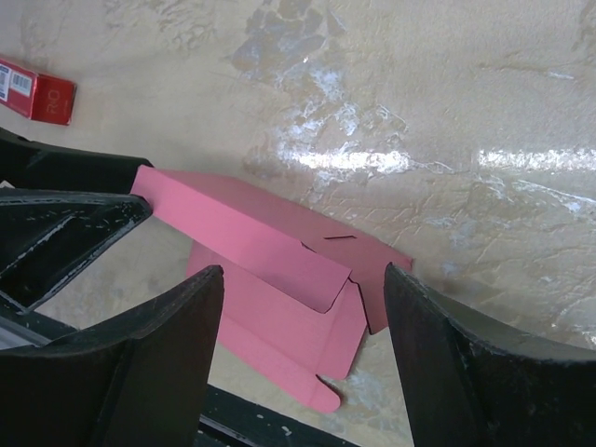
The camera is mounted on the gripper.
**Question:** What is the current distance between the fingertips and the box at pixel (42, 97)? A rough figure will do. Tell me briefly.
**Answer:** 395 millimetres in a straight line.

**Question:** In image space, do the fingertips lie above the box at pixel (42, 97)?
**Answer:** No.

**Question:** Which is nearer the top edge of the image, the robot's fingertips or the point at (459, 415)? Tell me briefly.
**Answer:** The robot's fingertips are closer to the top edge than the point at (459, 415).

